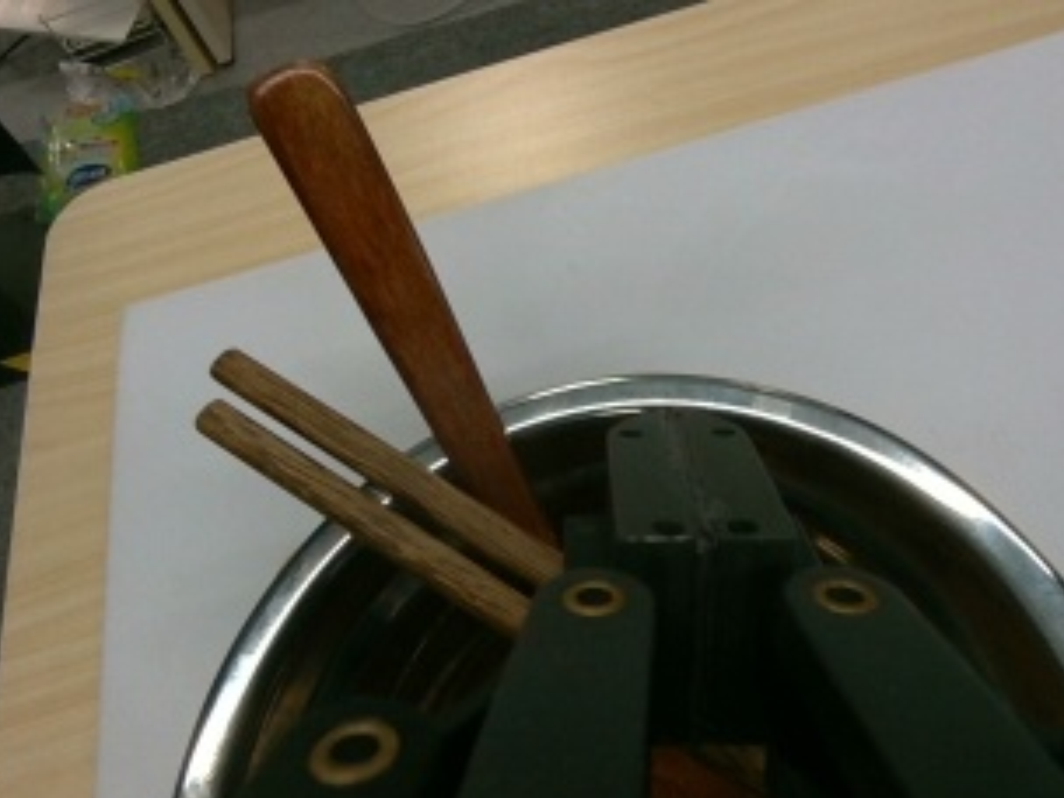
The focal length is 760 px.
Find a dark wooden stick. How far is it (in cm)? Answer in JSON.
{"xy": [306, 120], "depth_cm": 12.7}
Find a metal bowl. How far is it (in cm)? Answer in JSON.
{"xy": [355, 631], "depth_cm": 11.7}
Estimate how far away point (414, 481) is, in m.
0.097
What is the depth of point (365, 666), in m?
0.115
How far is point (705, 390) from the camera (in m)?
0.116
